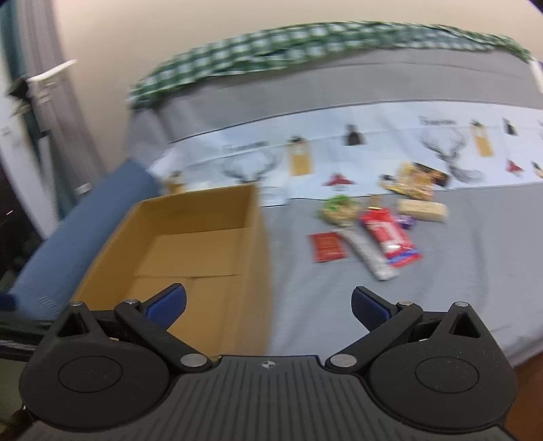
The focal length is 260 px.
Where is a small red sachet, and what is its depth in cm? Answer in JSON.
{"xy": [328, 248], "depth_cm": 47.7}
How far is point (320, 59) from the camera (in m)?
0.61
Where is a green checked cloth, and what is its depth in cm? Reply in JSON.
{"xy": [305, 44], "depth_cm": 60.1}
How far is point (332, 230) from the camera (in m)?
0.52
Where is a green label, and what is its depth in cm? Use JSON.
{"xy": [339, 209], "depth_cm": 53.2}
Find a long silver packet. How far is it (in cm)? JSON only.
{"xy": [368, 253], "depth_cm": 44.0}
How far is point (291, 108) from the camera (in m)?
0.69
